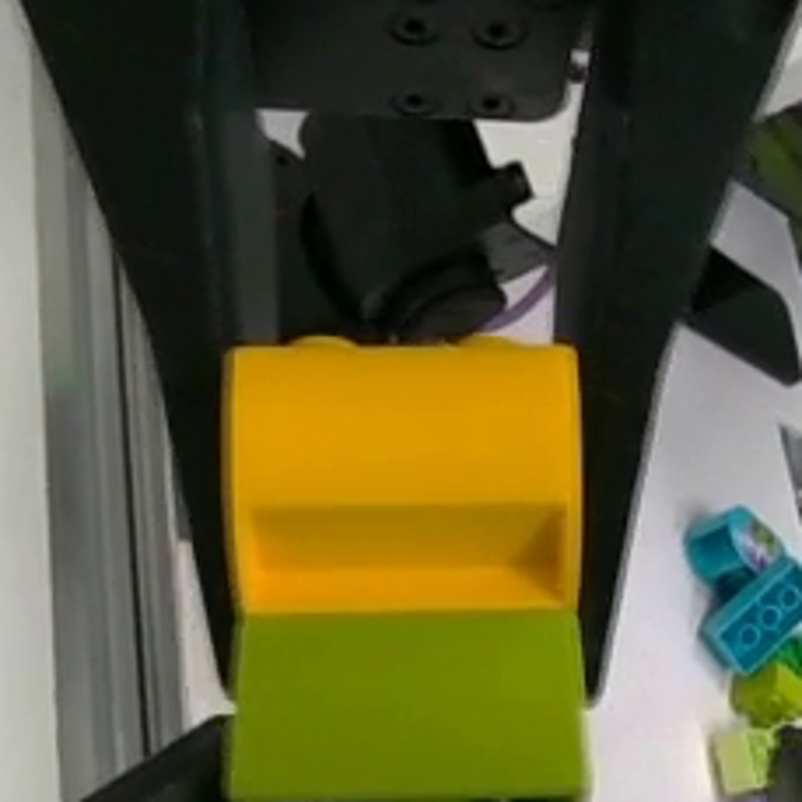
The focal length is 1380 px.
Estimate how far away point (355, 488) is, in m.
0.126
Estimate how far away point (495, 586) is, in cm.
13.3
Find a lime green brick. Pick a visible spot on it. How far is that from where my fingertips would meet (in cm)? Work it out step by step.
Where the fingertips would meet: at (500, 755), depth ≈ 14.9 cm
Lime green brick: at (404, 782), depth ≈ 12.3 cm
Forward = object depth - fingertip depth = 12.3 - 14.9 = -2.6 cm
Right of the fingertips ≈ -0.7 cm
Down from the fingertips ≈ -0.1 cm
Straight-line distance = sqrt(forward^2 + right^2 + down^2) = sqrt((-2.6)^2 + (-0.7)^2 + (-0.1)^2) = 2.7 cm
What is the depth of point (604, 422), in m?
0.144
